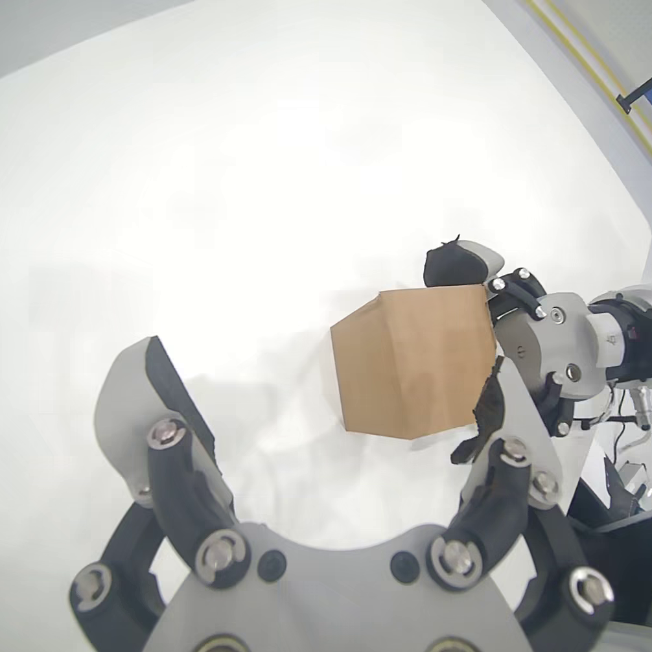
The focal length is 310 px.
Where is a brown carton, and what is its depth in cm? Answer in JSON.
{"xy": [413, 355], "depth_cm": 16.5}
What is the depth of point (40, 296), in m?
0.171
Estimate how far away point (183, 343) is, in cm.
19.8
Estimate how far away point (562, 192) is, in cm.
41.0
